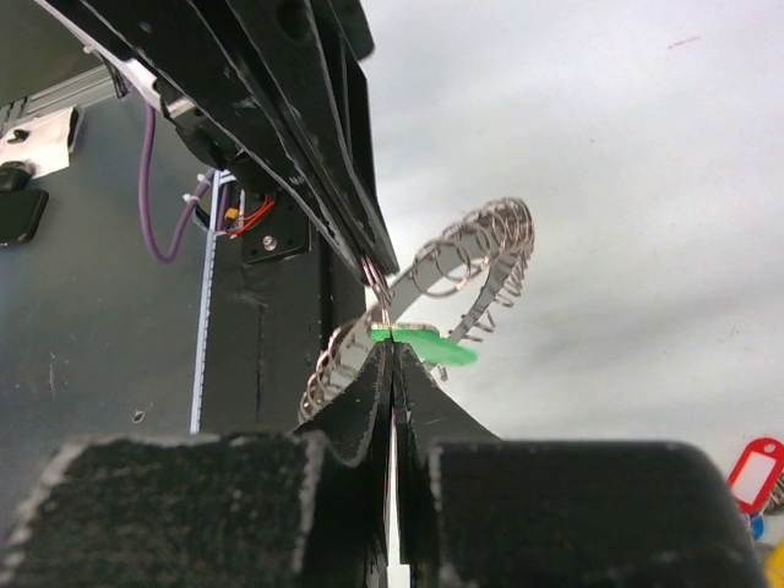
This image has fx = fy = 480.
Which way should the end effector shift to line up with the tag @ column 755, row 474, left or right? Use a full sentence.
Measured against the claw, the tag @ column 755, row 474 lies right.
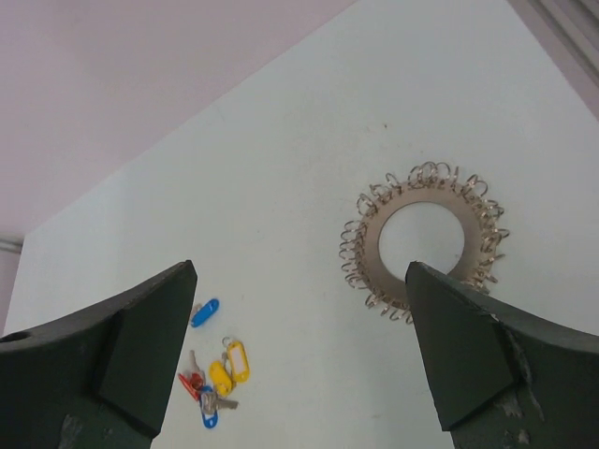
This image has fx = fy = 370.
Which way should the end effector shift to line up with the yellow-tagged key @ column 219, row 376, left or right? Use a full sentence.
Measured against the claw, the yellow-tagged key @ column 219, row 376 lies left.
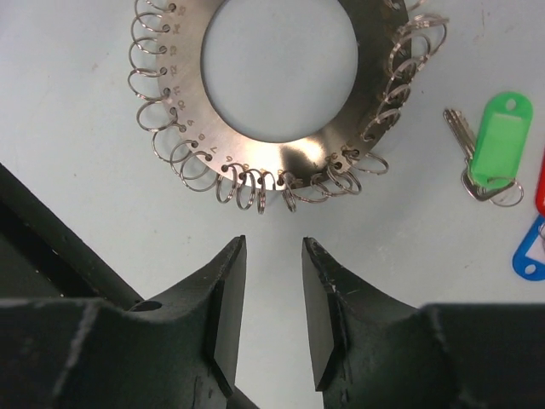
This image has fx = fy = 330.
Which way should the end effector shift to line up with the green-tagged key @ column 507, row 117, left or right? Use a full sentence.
Measured against the claw, the green-tagged key @ column 507, row 117 lies right.
